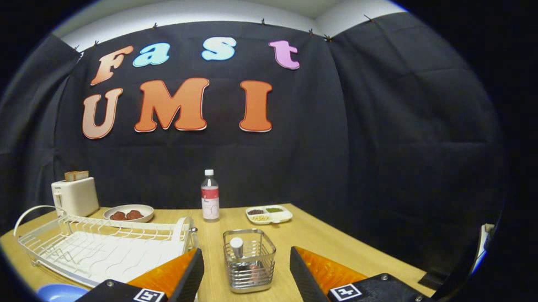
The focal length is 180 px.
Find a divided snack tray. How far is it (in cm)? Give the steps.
Location: (268, 214)
Edges: (246, 216), (291, 213)
Apparent size = √((291 - 246)² + (216 - 213)²) = 45 px
True size ≈ 15.8 cm
Depth = focal length · true size / apparent size = 180 · 15.8 / 45 = 63.2 cm
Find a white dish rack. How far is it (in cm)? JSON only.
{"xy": [105, 242], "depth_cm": 33.0}
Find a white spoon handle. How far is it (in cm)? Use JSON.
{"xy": [236, 244], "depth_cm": 19.4}
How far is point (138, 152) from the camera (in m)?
0.738
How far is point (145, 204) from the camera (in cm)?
76.9
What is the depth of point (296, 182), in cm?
87.1
